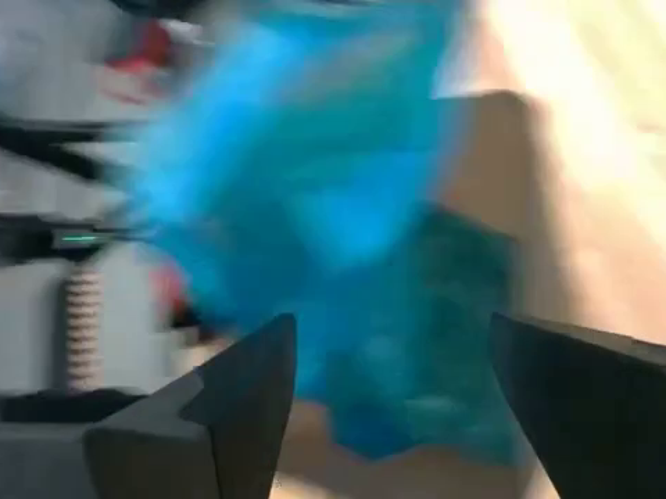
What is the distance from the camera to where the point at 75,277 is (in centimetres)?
246.8

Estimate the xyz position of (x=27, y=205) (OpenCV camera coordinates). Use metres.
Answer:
(-2.137, -0.306, 3.194)

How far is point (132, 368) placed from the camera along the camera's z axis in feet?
6.734

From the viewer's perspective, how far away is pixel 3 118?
1.859ft

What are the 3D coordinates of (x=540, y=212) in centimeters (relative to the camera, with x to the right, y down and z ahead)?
(19.6, -3.5, 41.3)

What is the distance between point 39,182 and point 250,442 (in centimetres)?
372.6

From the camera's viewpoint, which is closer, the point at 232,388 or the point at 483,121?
the point at 232,388

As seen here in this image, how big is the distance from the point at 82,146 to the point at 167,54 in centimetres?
186.4

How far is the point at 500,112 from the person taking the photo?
1.497 feet

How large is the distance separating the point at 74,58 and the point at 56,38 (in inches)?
22.23

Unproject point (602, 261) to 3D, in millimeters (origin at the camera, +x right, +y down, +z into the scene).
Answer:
(231, 10, 372)

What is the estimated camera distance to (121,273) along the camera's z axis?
2.295 m

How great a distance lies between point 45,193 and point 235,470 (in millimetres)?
3580

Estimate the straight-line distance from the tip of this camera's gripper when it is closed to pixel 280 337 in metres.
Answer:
0.030

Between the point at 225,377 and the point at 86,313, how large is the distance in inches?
103.89

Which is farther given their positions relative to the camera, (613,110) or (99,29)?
(99,29)

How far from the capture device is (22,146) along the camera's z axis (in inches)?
23.39

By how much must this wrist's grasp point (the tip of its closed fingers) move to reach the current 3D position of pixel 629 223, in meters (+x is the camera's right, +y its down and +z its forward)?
(0.236, -0.041, 0.258)

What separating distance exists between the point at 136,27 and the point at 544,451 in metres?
2.565

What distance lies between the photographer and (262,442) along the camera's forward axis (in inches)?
3.27

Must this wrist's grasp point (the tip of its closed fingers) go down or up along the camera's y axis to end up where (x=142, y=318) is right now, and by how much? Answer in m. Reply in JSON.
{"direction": "down", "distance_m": 0.299}

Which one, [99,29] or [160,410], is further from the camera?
[99,29]

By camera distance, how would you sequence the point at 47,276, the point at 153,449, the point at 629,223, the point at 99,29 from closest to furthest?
the point at 153,449
the point at 629,223
the point at 47,276
the point at 99,29

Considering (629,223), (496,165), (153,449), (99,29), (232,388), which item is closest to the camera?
(153,449)

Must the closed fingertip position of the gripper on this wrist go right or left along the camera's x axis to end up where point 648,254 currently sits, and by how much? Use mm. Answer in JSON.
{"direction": "right", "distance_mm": 243}

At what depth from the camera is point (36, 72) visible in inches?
149.46

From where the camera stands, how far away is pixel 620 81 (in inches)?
15.63
